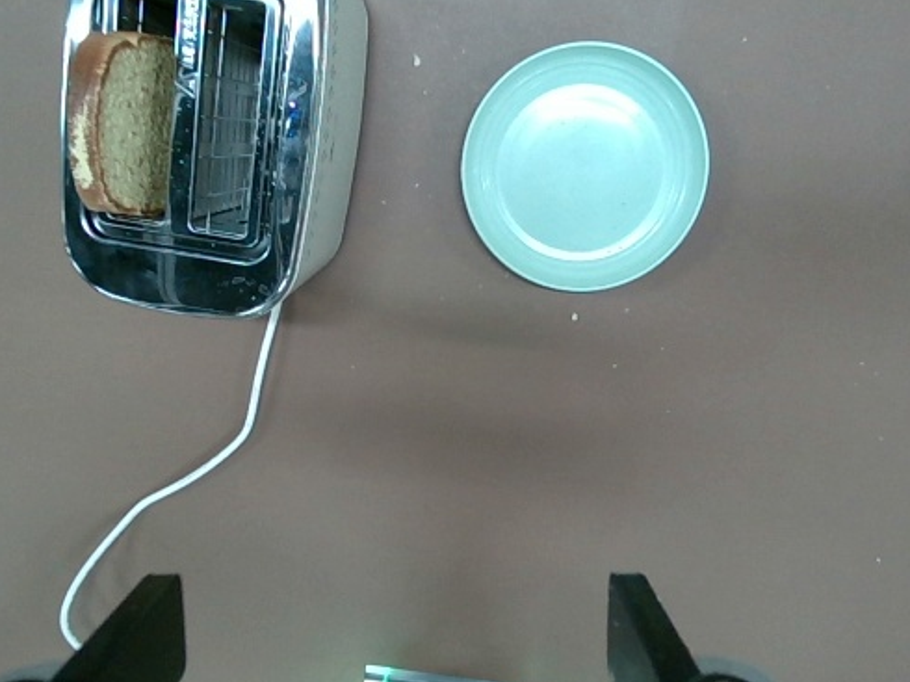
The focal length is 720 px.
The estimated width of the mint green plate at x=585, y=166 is 20 cm.
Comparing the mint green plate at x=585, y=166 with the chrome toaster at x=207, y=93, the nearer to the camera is the chrome toaster.
